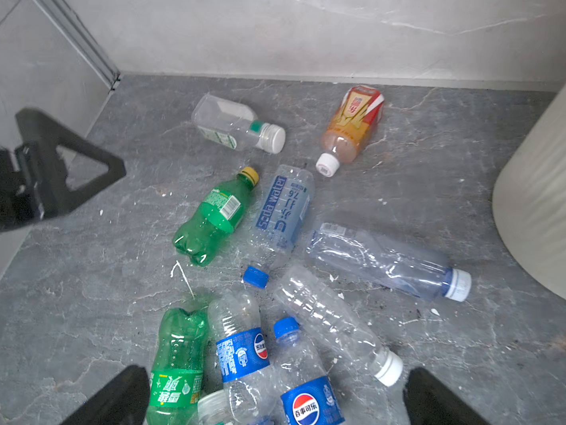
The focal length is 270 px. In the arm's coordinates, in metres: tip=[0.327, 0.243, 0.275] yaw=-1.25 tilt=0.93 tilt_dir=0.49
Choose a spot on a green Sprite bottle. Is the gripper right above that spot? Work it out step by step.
Green Sprite bottle: at (176, 371)
Spot straight below the gripper: (319, 368)
Offset right in the image ≈ -0.162 m
Offset up in the image ≈ -0.001 m
Image right, in the arm's axes = (cos(yaw), sin(yaw)) = (cos(-1.25), sin(-1.25)) = (0.315, -0.949)
Image up, in the arm's axes = (-sin(yaw), cos(yaw)) = (0.949, 0.315)
Move = offset right * image right + offset up * image up = -0.162 * (0.315, -0.949) + (-0.001) * (0.949, 0.315) = (-0.052, 0.153) m
Target = tip + move = (0.327, 0.243) + (-0.052, 0.153) = (0.275, 0.396) m
Distance to move = sqrt((-0.052)^2 + 0.153^2) = 0.162 m
Lined up (within 0.02 m)? 0.162 >= 0.02, so no
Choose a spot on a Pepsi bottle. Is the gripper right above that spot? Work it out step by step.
Pepsi bottle: at (310, 408)
Spot straight below the gripper: (319, 368)
Offset right in the image ≈ -0.011 m
Offset up in the image ≈ -0.032 m
Image right, in the arm's axes = (cos(yaw), sin(yaw)) = (cos(-1.25), sin(-1.25)) = (0.315, -0.949)
Image up, in the arm's axes = (-sin(yaw), cos(yaw)) = (0.949, 0.315)
Move = offset right * image right + offset up * image up = -0.011 * (0.315, -0.949) + (-0.032) * (0.949, 0.315) = (-0.034, 0.000) m
Target = tip + move = (0.327, 0.243) + (-0.034, 0.000) = (0.293, 0.243) m
Distance to move = sqrt((-0.034)^2 + 0.000^2) = 0.034 m
Lined up (within 0.02 m)? 0.034 >= 0.02, so no
